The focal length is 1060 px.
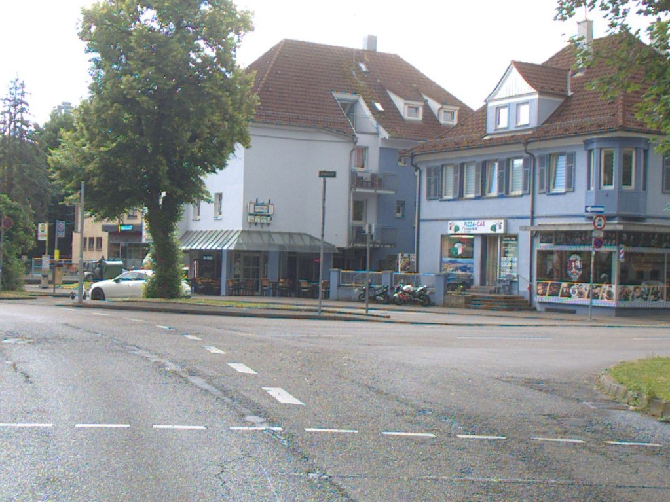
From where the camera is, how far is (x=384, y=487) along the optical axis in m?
7.25

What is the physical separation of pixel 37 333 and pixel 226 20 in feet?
54.4

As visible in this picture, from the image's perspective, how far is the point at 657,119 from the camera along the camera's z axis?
1492 centimetres

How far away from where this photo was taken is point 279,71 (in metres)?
60.4

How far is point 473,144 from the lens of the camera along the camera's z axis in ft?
167

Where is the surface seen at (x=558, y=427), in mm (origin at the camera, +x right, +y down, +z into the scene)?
(2192, 1660, 10736)

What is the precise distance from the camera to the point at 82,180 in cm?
3729

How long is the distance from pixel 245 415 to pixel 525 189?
3966 centimetres

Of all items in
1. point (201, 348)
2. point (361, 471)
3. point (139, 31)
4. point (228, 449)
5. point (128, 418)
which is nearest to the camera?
point (361, 471)

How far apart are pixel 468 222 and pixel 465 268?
2166 mm

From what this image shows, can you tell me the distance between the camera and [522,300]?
157 feet

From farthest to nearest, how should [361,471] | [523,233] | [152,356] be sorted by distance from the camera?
[523,233] > [152,356] > [361,471]

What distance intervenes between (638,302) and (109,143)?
22187 millimetres

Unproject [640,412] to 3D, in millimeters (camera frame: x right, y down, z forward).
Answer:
(3458, 1754, 12440)

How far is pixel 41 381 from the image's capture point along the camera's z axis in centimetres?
1270

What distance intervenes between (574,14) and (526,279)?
30.7 m

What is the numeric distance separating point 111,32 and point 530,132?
21116mm

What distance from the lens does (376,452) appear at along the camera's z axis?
8.63 m

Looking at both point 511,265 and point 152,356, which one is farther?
point 511,265

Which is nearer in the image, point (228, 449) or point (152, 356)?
point (228, 449)

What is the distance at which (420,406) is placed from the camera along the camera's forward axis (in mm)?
11886

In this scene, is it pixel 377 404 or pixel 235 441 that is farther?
pixel 377 404

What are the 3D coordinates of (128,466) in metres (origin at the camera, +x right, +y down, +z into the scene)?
(-1.48, 1.48, 7.51)
